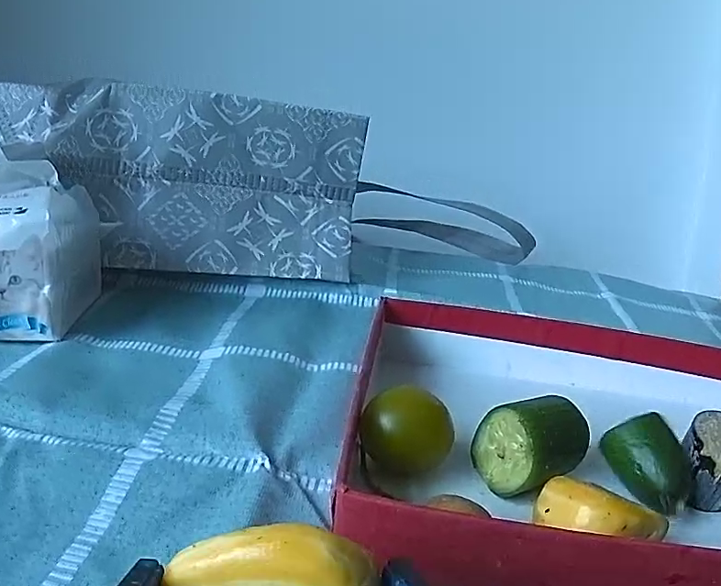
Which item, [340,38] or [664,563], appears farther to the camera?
[340,38]

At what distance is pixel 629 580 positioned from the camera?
18.4cm

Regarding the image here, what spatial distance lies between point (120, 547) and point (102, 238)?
0.937ft

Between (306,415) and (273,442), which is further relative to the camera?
(306,415)

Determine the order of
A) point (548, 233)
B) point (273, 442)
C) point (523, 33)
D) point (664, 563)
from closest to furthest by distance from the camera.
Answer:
point (664, 563) < point (273, 442) < point (523, 33) < point (548, 233)

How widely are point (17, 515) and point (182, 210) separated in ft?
0.919

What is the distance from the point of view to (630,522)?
203mm

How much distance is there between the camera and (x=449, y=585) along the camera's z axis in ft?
0.633

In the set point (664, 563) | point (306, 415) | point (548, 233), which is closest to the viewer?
point (664, 563)

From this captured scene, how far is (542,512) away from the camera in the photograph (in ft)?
0.714

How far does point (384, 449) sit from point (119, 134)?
12.48 inches

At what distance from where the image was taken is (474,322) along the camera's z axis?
0.367 m

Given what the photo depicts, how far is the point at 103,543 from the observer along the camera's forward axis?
20.4cm

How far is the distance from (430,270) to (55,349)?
0.996 feet

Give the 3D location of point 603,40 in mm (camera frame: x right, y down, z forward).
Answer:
(274, -289, 703)

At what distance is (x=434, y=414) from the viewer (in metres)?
0.255

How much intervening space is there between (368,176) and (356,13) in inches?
7.27

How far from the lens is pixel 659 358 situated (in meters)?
0.361

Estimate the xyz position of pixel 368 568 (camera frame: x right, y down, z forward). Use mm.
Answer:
(2, 56, 133)

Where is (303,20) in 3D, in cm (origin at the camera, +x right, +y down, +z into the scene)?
(-5.5, -30.3, 71.6)

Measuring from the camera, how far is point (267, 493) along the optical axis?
23.8 centimetres

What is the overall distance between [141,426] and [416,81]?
0.561 meters

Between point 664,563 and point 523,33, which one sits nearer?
point 664,563
